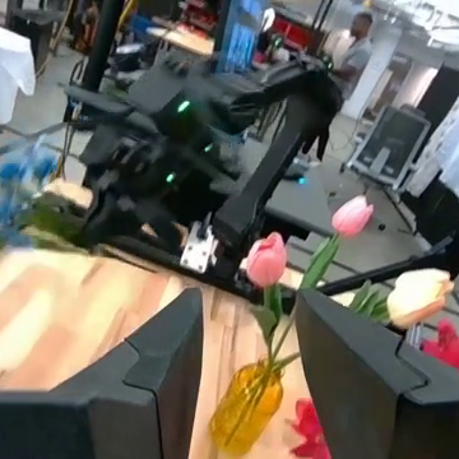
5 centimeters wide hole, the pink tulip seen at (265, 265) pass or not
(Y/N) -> Y
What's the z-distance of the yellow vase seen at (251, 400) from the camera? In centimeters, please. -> about 48.2 centimeters
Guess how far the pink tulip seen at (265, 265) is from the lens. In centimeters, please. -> about 31.7 centimeters
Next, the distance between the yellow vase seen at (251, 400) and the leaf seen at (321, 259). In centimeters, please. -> about 18.6 centimeters
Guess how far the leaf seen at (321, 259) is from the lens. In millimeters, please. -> about 452 millimeters
